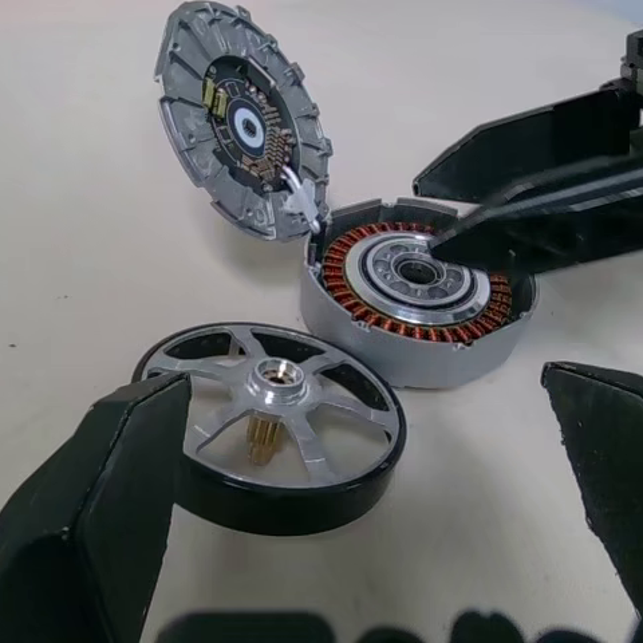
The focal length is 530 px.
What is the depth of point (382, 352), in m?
0.176
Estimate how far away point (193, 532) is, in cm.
14.4
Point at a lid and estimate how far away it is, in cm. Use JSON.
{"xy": [249, 144], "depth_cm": 19.2}
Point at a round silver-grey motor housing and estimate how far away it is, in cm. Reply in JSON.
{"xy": [432, 322], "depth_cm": 18.2}
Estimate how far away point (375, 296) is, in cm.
19.0
